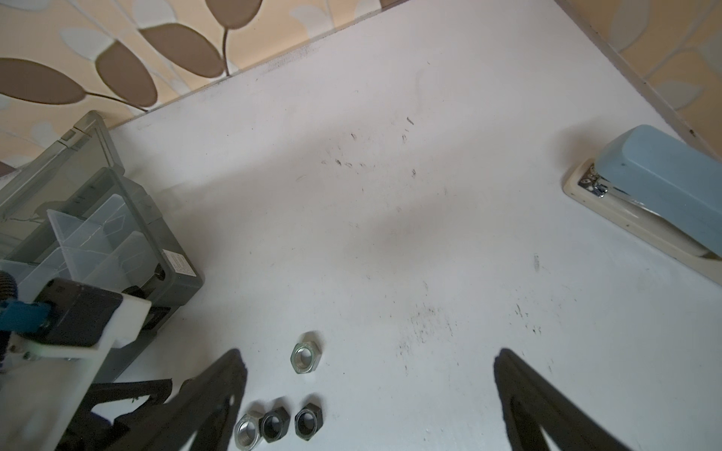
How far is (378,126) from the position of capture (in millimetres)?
315

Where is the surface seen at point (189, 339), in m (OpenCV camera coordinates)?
(-0.191, 0.119, 0.271)

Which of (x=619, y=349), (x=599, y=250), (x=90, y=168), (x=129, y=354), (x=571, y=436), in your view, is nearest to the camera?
(x=571, y=436)

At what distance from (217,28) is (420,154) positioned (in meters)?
0.36

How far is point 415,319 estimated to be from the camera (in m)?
0.23

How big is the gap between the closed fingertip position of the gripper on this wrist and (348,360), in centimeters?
15.5

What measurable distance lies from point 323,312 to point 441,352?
0.12 meters

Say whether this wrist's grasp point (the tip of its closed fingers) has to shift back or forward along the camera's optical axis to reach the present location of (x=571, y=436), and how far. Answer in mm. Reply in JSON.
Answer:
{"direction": "back", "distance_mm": 33}

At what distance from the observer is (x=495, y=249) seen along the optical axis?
23.9cm

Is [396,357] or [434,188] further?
[434,188]

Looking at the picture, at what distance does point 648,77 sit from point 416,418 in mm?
451

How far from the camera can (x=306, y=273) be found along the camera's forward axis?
0.885 feet

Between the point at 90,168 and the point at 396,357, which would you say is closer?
the point at 396,357

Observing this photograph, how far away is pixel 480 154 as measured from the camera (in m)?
0.27

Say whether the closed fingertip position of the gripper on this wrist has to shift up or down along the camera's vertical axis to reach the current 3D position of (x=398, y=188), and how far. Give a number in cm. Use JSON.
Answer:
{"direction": "up", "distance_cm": 8.4}

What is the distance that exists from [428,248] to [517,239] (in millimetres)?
82

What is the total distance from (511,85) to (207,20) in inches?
16.68

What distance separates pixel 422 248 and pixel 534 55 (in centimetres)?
26.1

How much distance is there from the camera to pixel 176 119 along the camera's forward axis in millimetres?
400

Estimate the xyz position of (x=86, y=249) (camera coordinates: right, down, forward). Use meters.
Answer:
(-0.319, 0.030, 0.286)

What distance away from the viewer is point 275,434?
220 mm

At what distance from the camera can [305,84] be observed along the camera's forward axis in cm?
36.8

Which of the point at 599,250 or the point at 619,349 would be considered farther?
the point at 599,250

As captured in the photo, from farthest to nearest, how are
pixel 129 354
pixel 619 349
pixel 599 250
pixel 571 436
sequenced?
1. pixel 129 354
2. pixel 599 250
3. pixel 619 349
4. pixel 571 436

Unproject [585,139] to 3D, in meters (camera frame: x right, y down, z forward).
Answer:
(0.221, -0.077, 0.256)

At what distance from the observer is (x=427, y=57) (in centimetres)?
33.7

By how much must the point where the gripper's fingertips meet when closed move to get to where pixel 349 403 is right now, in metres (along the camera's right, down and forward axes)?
(-0.016, 0.098, 0.126)
